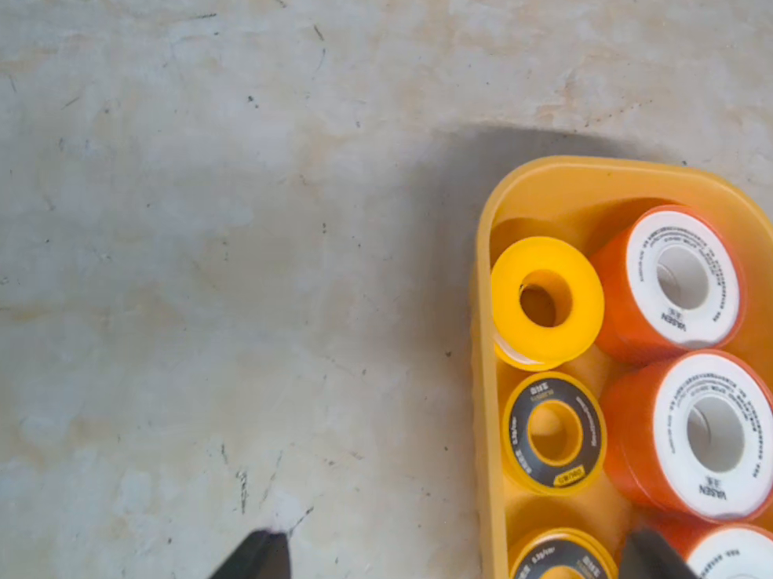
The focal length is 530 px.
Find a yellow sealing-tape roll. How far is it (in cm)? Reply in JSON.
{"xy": [547, 282], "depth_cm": 26.9}
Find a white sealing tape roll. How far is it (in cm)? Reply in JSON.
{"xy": [746, 566], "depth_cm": 22.2}
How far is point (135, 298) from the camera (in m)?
0.255
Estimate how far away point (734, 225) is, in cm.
28.0
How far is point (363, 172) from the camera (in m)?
0.304
